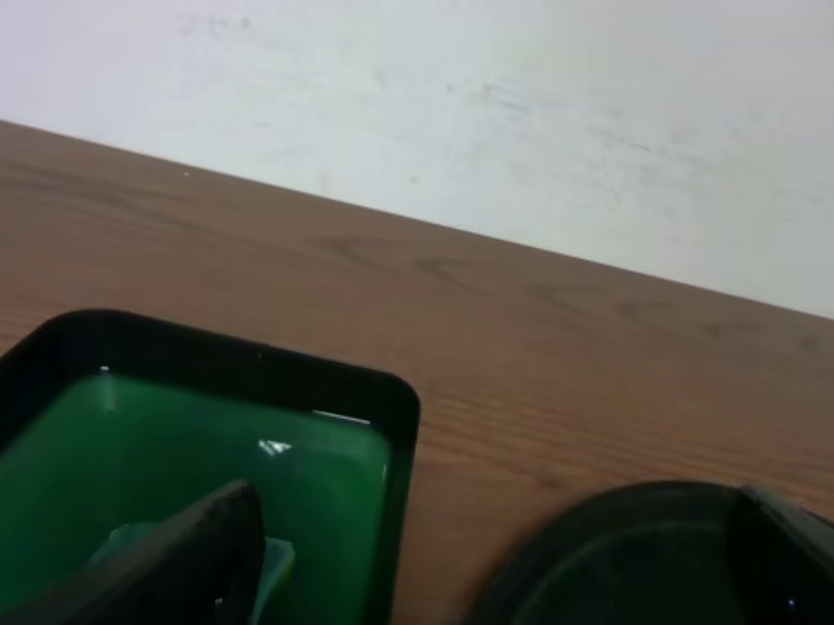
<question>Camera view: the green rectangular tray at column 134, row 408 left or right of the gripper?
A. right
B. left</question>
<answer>B</answer>
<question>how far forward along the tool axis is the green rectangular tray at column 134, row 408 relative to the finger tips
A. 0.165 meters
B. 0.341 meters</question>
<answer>A</answer>
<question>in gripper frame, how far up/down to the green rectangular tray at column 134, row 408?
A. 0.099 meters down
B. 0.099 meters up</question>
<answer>A</answer>
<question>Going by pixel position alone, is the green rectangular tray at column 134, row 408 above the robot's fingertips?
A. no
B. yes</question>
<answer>B</answer>
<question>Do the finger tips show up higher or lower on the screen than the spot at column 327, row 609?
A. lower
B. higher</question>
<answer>B</answer>
